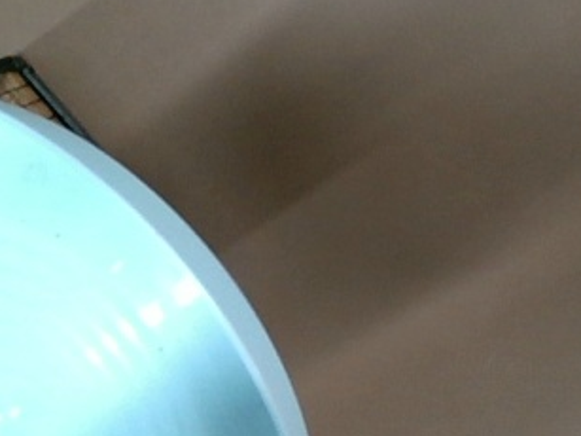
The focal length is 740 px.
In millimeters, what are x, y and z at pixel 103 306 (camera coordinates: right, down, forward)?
(-41, 20, 166)

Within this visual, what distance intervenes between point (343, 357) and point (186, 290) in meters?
0.427

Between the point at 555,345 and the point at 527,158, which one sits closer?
the point at 527,158

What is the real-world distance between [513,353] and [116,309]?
43.6 centimetres

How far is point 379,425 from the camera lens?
58.4 centimetres

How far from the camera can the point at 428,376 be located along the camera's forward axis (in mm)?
558

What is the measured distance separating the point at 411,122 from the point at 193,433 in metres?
0.355

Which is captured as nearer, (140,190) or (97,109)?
(140,190)

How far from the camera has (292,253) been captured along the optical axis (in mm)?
539

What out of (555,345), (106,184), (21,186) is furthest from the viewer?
(555,345)

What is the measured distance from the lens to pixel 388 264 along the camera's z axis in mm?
529

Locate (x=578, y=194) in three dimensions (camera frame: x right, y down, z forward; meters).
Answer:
(0.196, -0.016, 0.485)

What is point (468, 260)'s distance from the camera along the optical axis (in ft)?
1.696

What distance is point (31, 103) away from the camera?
0.509 meters

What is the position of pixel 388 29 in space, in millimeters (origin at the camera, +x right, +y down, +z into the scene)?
(63, -119, 468)

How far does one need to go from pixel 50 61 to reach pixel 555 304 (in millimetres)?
391

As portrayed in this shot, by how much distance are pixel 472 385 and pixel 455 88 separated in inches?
9.16

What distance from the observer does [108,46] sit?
50.5 cm

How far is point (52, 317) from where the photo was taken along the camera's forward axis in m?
0.173

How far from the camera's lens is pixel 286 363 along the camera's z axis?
576 mm

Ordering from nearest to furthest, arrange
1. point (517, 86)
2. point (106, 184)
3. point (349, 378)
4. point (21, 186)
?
point (106, 184), point (21, 186), point (517, 86), point (349, 378)

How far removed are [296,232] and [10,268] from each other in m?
0.366

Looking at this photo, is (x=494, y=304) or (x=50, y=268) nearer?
(x=50, y=268)
